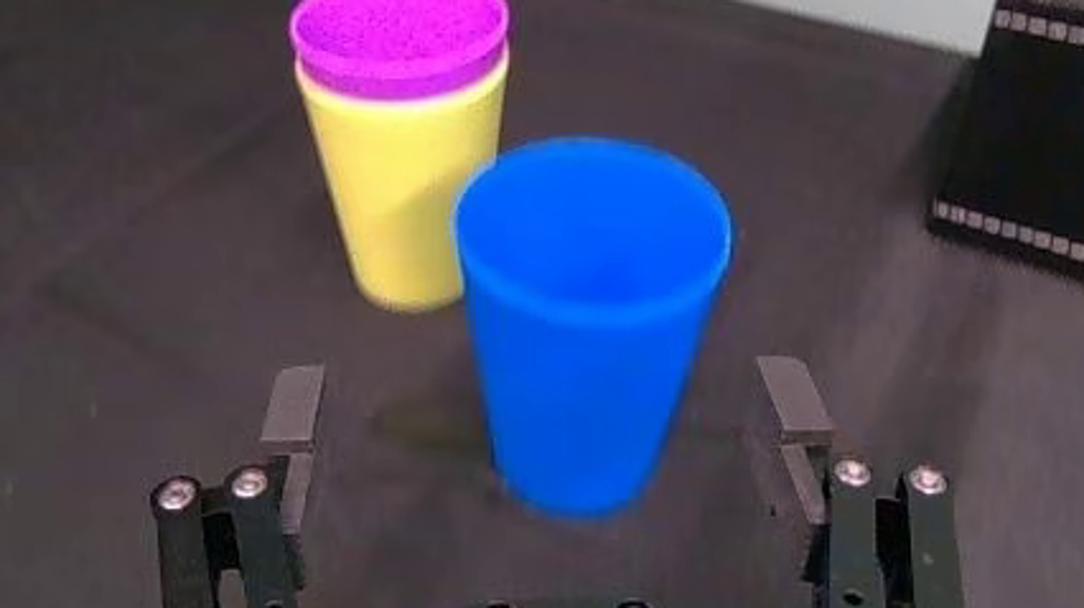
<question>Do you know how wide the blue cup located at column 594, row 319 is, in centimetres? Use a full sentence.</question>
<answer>Side to side, the width of the blue cup located at column 594, row 319 is about 5.4 cm.</answer>
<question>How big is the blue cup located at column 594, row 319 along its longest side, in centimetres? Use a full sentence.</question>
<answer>Measured end to end, the blue cup located at column 594, row 319 is approximately 9.4 cm.</answer>
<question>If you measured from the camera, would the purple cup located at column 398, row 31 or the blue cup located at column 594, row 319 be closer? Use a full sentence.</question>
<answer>Of the two, the purple cup located at column 398, row 31 and the blue cup located at column 594, row 319, the one nearest the camera is the blue cup.</answer>
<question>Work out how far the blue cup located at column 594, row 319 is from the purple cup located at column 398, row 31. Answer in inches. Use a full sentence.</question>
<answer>A straight line from the blue cup located at column 594, row 319 to the purple cup located at column 398, row 31 would be 5.6 in long.</answer>
